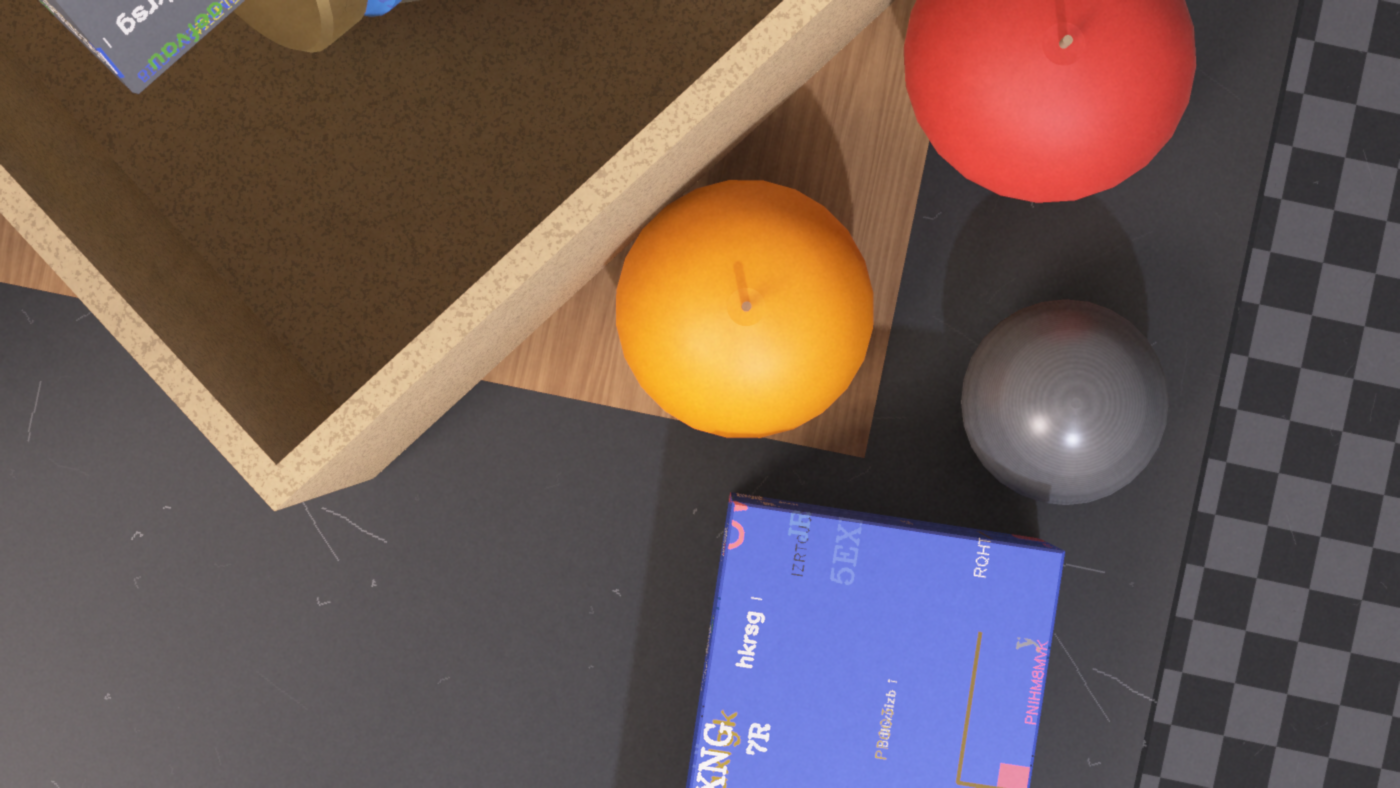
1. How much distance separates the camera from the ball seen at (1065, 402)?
Depth: 35.0 in.
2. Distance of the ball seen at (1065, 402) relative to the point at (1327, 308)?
My estimate is 29.1 in.
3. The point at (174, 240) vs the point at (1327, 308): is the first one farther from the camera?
No.
